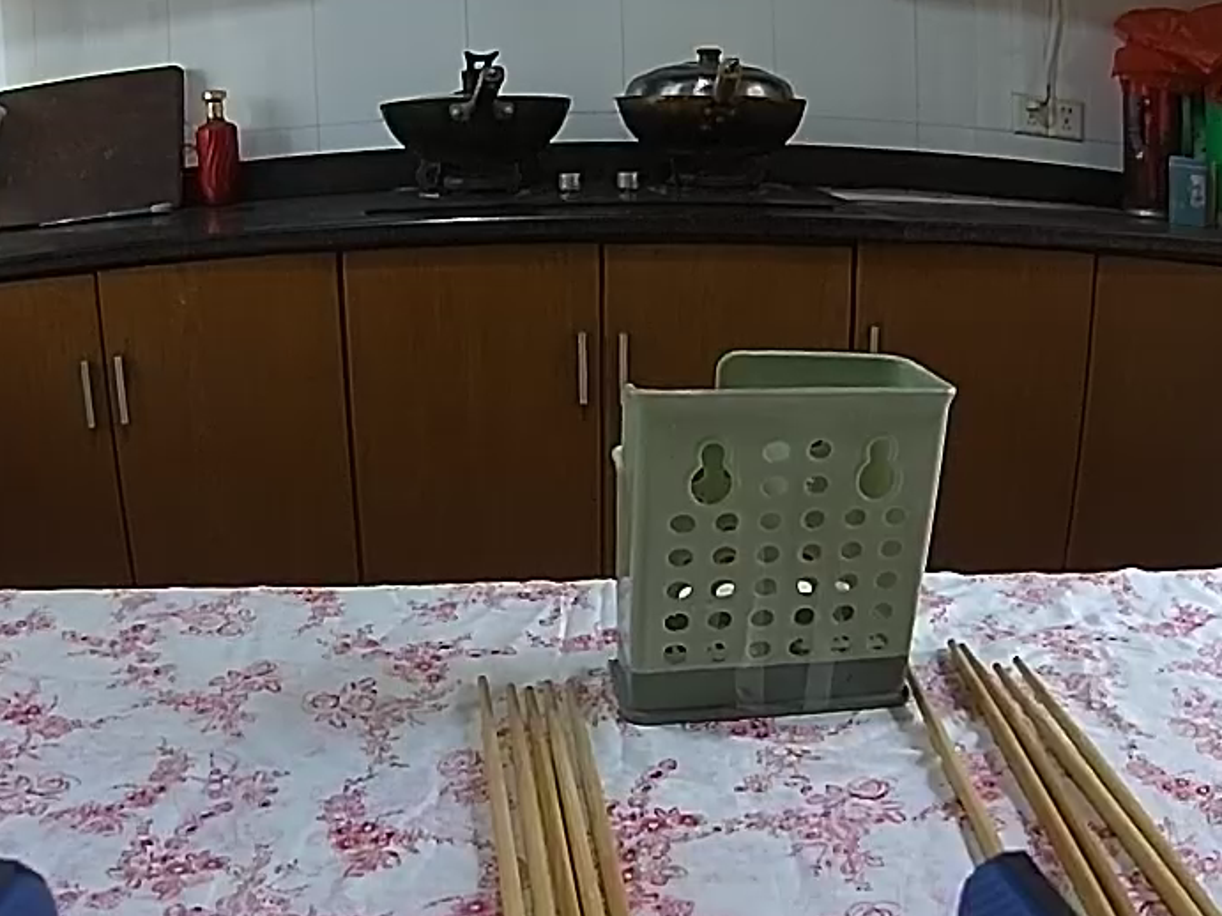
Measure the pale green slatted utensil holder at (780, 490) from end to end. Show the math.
Physical span ≈ 15.4 cm
Edges: (780, 713), (786, 353)
Span in pixels = √((786 − 780)² + (713 − 353)²) = 360 px
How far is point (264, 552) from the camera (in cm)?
167.6
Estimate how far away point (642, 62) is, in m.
1.91
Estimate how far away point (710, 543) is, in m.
0.42
